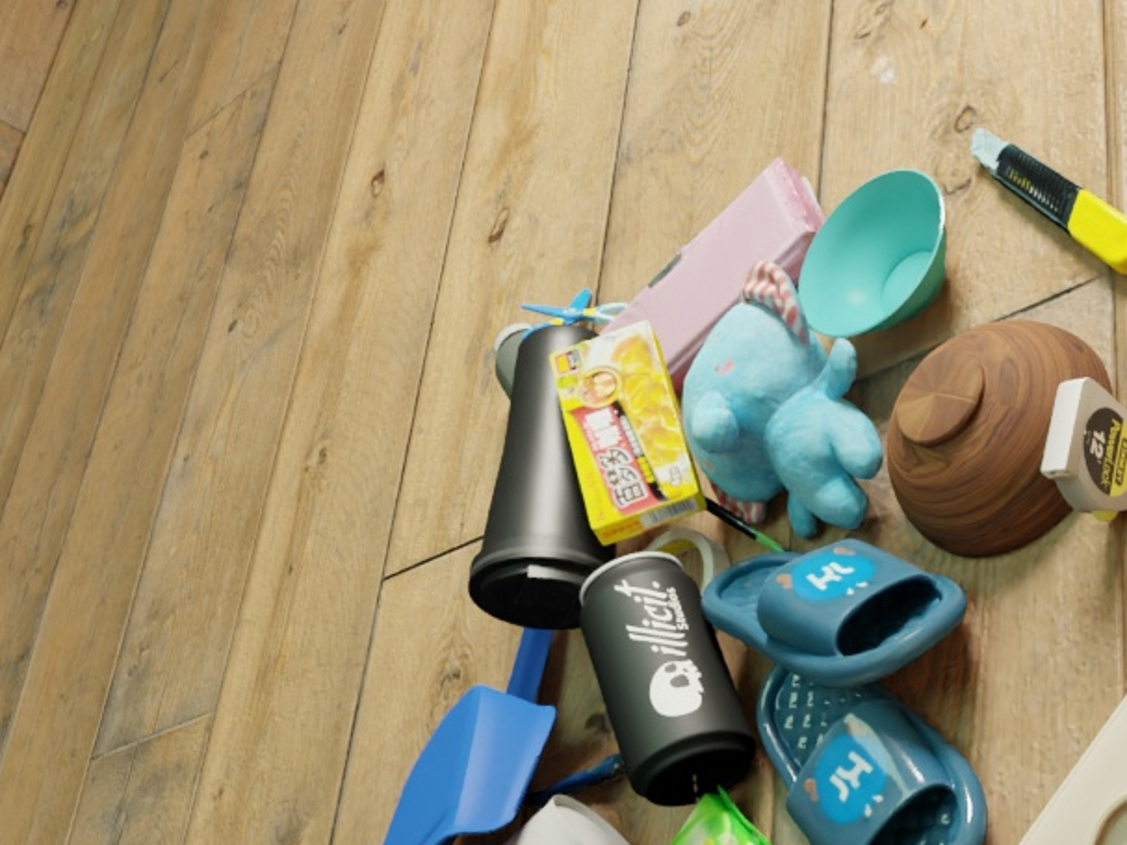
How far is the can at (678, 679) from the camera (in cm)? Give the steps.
Opposite edges: (617, 557), (697, 800)
Actual span parallel to the image plane ~ 16.0 cm
Span in pixels = sqrt((697 - 617)**2 + (800 - 557)**2) = 256 px
Focal length ~ 1700 px
Distance = focal length * actual span / span in pixels = 1700 * 16.0 / 256 = 106.2 cm
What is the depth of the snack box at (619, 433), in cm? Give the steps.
Opposite edges: (601, 333), (653, 528)
Actual span parallel to the image plane ~ 13.7 cm
Span in pixels = sqrt((653 - 601)**2 + (528 - 333)**2) = 202 px
Distance = focal length * actual span / span in pixels = 1700 * 13.7 / 202 = 115.3 cm
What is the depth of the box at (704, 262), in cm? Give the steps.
Opposite edges: (606, 332), (784, 161)
Actual span parallel to the image plane ~ 18.2 cm
Span in pixels = sqrt((784 - 606)**2 + (332 - 161)**2) = 247 px
Distance = focal length * actual span / span in pixels = 1700 * 18.2 / 247 = 125.3 cm
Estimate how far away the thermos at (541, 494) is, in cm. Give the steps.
Opposite edges: (585, 324), (521, 627)
Actual span parallel to the image plane ~ 22.0 cm
Span in pixels = sqrt((585 - 521)**2 + (627 - 324)**2) = 310 px
Distance = focal length * actual span / span in pixels = 1700 * 22.0 / 310 = 120.6 cm
